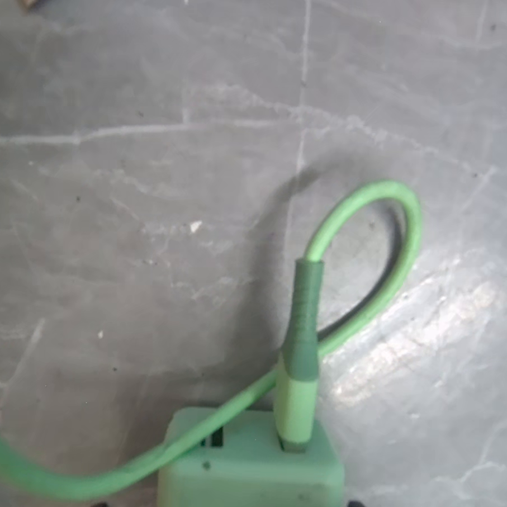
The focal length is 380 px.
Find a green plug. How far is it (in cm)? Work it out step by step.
Position in the image: (299, 361)
Endpoints: (291, 450), (307, 260)
Apparent span = sqrt((307 - 291)^2 + (450 - 260)^2) = 191 px
Actual span: about 3.9 cm
Depth = focal length * actual span / apparent span = 380 * 3.9 / 191 = 7.8 cm
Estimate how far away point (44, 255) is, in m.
0.095
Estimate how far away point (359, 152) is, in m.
0.091
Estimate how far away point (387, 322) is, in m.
0.099
